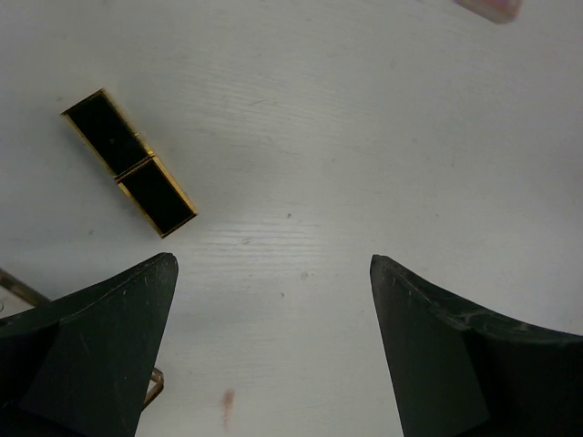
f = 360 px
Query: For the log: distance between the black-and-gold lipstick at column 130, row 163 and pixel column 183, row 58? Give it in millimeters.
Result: Roughly 63mm
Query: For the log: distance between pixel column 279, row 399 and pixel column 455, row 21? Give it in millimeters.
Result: Roughly 291mm
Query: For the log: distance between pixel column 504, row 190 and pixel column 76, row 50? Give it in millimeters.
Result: Roughly 307mm
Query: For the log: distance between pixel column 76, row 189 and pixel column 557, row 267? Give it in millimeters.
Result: Roughly 400mm
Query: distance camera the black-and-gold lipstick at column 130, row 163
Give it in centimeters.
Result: Roughly 17cm
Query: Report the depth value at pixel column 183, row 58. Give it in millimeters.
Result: Roughly 187mm
